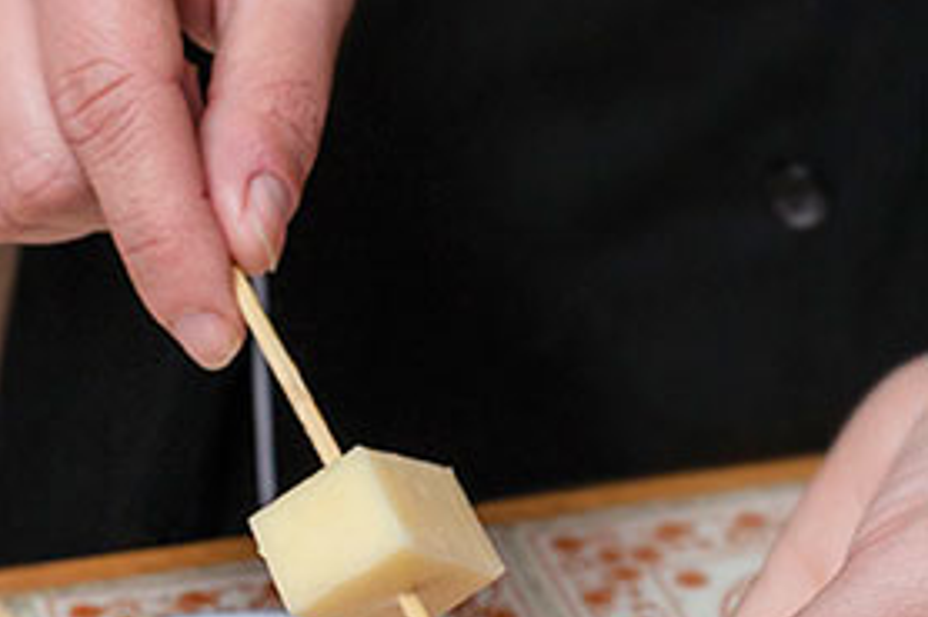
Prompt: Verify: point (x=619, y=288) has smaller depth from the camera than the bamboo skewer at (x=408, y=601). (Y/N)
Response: N

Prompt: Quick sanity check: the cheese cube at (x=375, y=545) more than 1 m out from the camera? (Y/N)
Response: N

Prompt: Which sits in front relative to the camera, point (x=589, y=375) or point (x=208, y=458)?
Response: Point (x=208, y=458), I think.

